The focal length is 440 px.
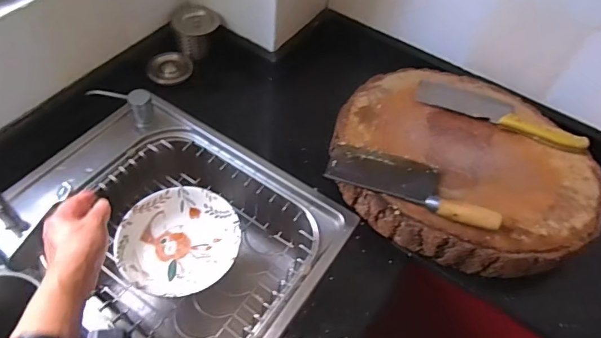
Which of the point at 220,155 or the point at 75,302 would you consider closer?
the point at 75,302

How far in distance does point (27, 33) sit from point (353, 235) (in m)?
0.548

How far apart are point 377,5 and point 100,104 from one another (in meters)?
0.545

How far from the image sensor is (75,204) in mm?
493

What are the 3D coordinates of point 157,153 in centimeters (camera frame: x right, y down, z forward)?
(-24.2, -2.7, 74.6)

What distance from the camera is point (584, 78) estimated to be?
28.10 inches

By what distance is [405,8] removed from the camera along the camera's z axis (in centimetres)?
81.1

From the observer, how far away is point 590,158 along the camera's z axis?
682 mm

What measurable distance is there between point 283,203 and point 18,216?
36.6 centimetres

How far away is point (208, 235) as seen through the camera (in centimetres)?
69.5

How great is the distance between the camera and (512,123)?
705mm

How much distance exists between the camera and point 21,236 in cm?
52.5

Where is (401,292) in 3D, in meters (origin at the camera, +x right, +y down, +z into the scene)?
(0.318, 0.389, 1.396)

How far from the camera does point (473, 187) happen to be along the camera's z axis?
25.19 inches

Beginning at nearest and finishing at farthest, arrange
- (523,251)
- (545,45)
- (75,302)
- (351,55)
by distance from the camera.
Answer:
(75,302) < (523,251) < (545,45) < (351,55)

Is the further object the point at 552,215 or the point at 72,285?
the point at 552,215

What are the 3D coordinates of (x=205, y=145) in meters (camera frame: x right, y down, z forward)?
(-0.159, -0.040, 0.743)

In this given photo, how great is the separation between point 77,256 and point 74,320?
0.063 meters

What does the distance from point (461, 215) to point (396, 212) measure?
0.084m

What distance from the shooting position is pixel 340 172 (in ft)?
2.111

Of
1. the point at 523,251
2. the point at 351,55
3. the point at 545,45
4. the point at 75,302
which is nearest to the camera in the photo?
the point at 75,302

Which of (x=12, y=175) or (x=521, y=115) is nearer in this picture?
(x=12, y=175)

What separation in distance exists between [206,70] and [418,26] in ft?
1.332
